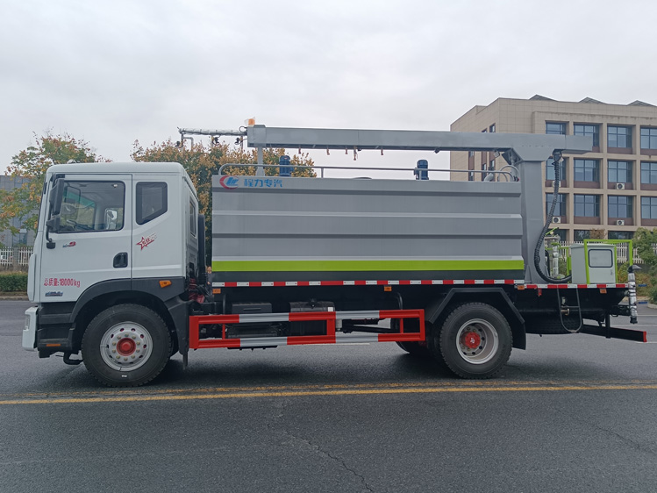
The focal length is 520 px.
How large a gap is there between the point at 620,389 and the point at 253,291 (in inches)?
188

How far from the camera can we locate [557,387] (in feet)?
21.5

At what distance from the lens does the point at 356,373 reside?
734 centimetres

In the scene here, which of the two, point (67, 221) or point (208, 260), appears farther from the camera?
point (208, 260)

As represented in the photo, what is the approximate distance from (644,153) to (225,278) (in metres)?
49.2

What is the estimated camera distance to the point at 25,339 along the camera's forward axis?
245 inches

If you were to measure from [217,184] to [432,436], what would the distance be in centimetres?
390

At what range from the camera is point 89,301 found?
6340 mm

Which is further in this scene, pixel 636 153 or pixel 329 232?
pixel 636 153

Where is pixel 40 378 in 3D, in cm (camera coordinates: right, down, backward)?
(-379, 174, -686)

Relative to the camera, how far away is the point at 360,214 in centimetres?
689

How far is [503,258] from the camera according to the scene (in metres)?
7.20

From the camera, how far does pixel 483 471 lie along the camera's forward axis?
3.92 meters

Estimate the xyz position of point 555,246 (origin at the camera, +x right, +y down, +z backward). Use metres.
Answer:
(3.48, -0.01, -7.97)

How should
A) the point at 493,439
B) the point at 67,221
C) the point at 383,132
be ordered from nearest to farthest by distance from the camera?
1. the point at 493,439
2. the point at 67,221
3. the point at 383,132

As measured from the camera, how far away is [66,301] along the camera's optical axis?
634cm

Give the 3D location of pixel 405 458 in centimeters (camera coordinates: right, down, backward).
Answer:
(62, 169, -416)

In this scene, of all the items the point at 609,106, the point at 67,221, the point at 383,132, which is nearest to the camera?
the point at 67,221

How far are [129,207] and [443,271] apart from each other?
4162mm

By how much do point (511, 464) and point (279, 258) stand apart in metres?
3.71

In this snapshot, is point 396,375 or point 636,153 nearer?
point 396,375

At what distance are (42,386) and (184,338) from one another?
1.82m

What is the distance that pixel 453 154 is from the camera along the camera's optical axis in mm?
48344
